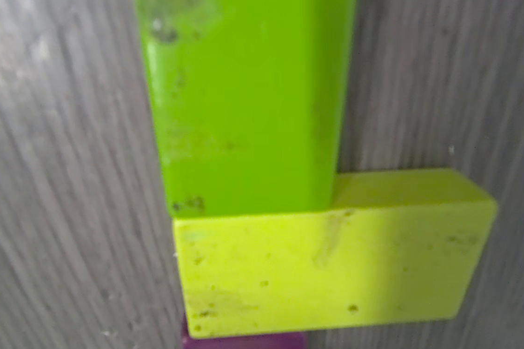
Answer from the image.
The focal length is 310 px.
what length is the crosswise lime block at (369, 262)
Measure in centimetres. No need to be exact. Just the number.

6

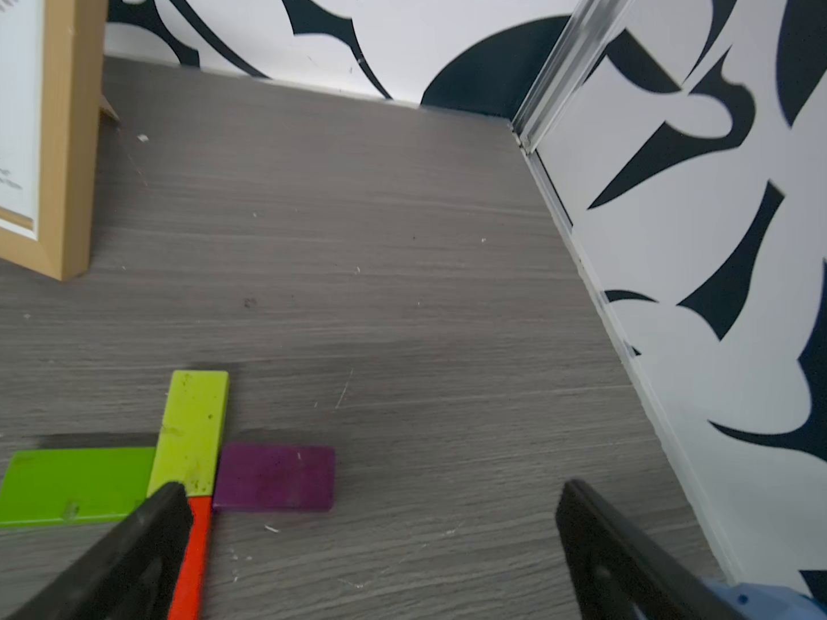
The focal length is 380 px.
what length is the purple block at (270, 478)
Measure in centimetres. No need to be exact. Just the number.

6

